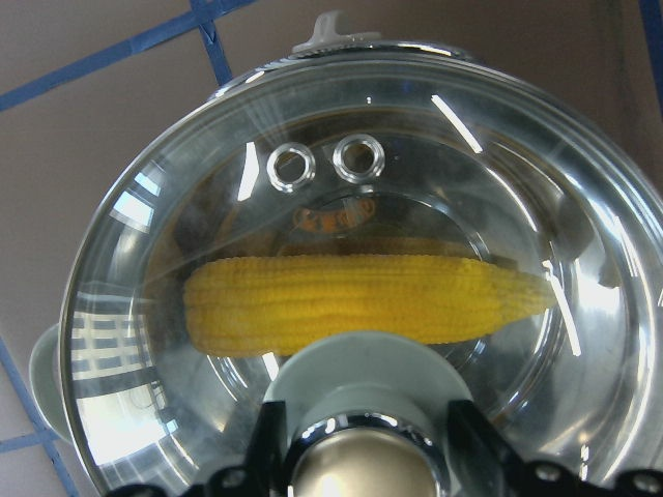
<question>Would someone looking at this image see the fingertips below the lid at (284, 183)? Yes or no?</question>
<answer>Yes.</answer>
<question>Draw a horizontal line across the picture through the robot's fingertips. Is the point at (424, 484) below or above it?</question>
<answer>Below.</answer>
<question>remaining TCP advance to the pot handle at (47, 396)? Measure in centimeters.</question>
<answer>About 6.3 cm.</answer>
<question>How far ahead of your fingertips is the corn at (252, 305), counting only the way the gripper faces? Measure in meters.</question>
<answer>About 0.069 m.</answer>
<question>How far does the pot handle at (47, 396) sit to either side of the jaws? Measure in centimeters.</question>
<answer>Left by 14.6 cm.</answer>
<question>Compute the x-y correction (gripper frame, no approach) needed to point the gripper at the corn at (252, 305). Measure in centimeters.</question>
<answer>Left by 5.1 cm and up by 2.6 cm.</answer>
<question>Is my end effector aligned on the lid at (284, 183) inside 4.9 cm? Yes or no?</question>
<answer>No.</answer>
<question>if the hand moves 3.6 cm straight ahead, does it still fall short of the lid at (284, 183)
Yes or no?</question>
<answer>Yes.</answer>
